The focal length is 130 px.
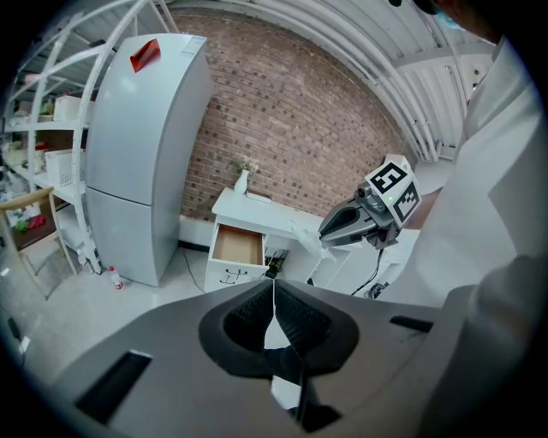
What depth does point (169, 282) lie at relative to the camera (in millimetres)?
841

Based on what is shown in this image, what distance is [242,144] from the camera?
3.599 ft

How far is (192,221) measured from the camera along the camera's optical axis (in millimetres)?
1212

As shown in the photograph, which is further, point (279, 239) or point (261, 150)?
point (279, 239)

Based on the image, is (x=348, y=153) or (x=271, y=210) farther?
(x=348, y=153)

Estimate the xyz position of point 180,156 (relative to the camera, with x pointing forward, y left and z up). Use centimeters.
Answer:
(73.7, 67.6, 41.5)

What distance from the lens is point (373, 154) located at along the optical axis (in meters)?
1.502

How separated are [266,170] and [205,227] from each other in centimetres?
87.0

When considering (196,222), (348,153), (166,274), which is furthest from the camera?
(348,153)

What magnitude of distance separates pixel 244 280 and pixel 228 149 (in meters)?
1.157

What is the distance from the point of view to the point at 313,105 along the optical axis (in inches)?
42.69

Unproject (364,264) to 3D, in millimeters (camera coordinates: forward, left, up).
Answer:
(1512, -1191, -668)

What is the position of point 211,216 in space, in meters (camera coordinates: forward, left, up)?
(1.284, 0.686, -0.009)

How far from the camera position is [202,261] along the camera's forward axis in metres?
1.234

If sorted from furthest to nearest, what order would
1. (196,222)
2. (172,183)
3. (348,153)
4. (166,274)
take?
(348,153) → (196,222) → (166,274) → (172,183)

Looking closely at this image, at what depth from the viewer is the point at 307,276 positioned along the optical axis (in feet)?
3.828

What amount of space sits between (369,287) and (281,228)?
1929mm

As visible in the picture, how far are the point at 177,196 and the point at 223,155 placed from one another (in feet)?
1.800

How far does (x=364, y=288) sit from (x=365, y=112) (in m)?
2.455

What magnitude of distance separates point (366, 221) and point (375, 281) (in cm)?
216.9

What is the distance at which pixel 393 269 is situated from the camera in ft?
5.407

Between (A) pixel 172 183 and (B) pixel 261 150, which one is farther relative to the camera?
(B) pixel 261 150

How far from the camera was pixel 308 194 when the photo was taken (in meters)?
1.493
